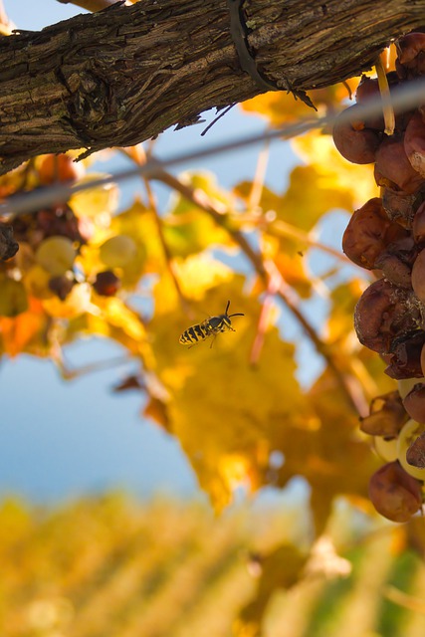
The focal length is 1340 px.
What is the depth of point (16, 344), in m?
0.421
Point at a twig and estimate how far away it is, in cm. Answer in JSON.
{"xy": [282, 290], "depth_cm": 43.2}
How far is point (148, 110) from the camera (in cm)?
28.4
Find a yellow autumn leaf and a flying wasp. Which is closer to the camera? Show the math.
Yellow autumn leaf: pixel (225, 393), depth ≈ 41.8 cm
Flying wasp: pixel (208, 328), depth ≈ 34.7 cm
Compare the depths: 34.7 < 41.8
Answer: flying wasp
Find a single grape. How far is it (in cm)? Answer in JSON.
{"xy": [370, 234], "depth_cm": 28.0}
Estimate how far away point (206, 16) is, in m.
0.275
